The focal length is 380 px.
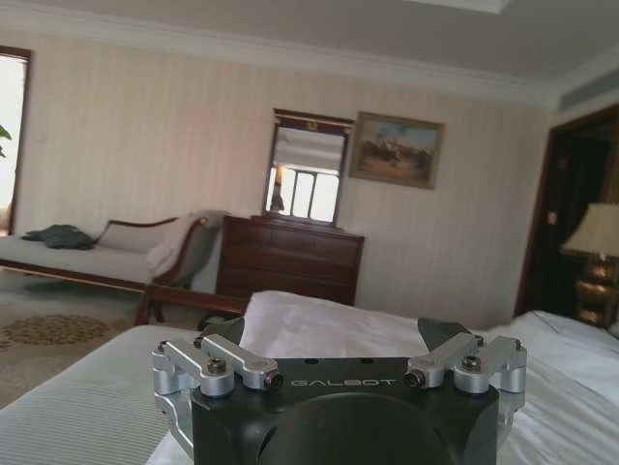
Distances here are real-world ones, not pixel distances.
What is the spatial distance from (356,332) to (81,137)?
11.343ft

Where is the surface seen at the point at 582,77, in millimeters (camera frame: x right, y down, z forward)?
(2212, -1314, 3086)

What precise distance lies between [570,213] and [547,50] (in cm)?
137.1

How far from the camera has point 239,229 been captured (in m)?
3.129

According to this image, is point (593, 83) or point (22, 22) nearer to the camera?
point (593, 83)

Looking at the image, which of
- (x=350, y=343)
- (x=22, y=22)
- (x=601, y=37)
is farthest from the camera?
(x=22, y=22)

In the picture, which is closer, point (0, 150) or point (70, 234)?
point (70, 234)

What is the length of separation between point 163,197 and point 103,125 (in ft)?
2.842

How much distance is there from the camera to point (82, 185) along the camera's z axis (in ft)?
11.683

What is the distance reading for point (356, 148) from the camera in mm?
3510

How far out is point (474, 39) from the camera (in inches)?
113.72

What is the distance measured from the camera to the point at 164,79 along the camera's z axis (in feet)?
11.487

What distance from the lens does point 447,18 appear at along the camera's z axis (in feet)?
8.725

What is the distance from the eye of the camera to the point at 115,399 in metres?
0.986

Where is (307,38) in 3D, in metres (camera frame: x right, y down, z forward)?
(-0.037, -1.714, 3.256)

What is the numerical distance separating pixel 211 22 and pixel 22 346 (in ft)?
9.111

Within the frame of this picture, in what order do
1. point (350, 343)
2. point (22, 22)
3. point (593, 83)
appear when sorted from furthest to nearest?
point (22, 22) → point (593, 83) → point (350, 343)

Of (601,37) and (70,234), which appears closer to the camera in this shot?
(601,37)

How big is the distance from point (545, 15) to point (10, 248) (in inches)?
163.42

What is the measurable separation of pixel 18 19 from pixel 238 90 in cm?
210.5

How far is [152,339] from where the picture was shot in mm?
1406

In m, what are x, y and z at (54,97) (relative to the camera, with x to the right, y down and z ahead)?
(-2.389, -1.310, 3.517)

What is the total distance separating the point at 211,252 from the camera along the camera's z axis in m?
3.299
